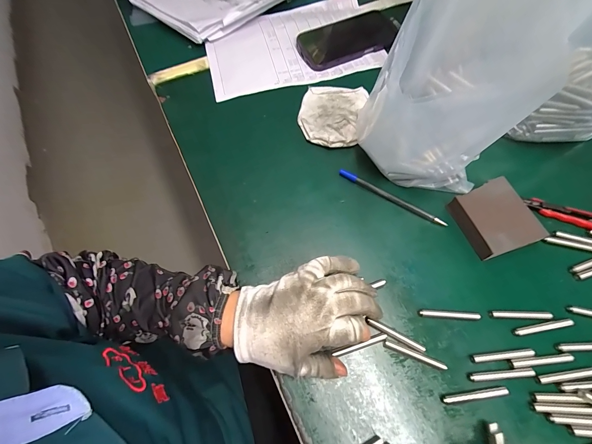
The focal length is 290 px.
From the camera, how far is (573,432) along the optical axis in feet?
0.827

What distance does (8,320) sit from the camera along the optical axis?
19.3 centimetres

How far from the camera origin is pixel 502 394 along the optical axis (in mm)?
263

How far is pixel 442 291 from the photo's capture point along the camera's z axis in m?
0.314

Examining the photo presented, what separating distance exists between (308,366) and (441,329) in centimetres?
14.2

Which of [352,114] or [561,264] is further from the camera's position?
[352,114]

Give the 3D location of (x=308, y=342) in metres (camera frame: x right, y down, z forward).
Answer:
(0.010, 0.102, 0.246)

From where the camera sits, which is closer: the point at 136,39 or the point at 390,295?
the point at 390,295

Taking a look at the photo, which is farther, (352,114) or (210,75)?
(210,75)

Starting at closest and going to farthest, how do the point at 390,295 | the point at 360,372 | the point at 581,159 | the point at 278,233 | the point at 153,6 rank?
the point at 360,372 < the point at 390,295 < the point at 278,233 < the point at 581,159 < the point at 153,6

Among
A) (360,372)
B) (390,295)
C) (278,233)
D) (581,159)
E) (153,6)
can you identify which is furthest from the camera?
(153,6)

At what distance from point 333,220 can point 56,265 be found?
28.1 centimetres

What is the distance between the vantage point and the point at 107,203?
2.051 meters

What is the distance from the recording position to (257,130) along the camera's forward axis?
1.420ft

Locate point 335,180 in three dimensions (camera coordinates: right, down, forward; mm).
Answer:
(51, -55, 382)

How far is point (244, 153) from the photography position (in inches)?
16.54

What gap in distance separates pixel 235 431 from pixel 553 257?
42.2 centimetres

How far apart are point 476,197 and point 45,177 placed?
200.4 cm

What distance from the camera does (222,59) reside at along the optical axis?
0.498 m

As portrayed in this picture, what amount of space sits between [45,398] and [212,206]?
0.242 meters

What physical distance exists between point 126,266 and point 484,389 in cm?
36.9

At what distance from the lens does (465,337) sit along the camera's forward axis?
0.292m

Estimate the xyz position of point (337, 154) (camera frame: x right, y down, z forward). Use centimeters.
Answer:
(5.7, -9.3, 40.1)
